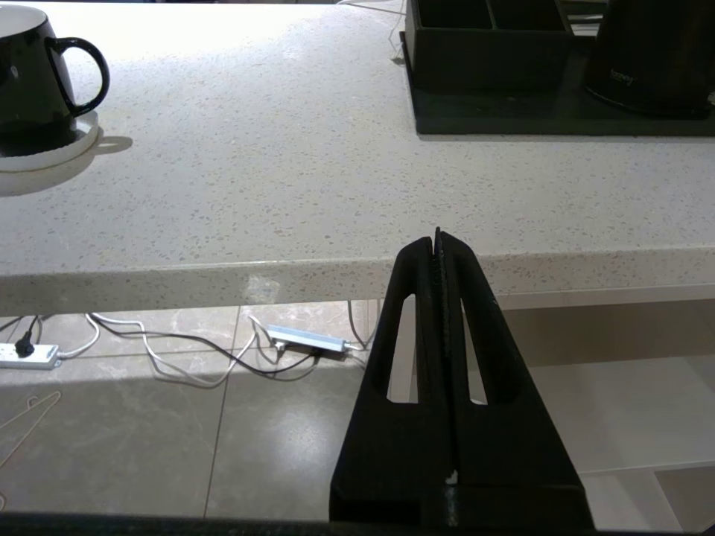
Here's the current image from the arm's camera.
Check which of the spot at (229, 298) and the kettle at (661, 56) is farther from the camera.
The kettle at (661, 56).

What is the Euclidean distance between the spot at (283, 462) and the kettle at (661, 56), in millimeters? A rough figure will do.
Approximately 1068 millimetres.

Please tell me whether the spot at (164, 85) or the spot at (283, 462) is farther from the camera.
The spot at (283, 462).

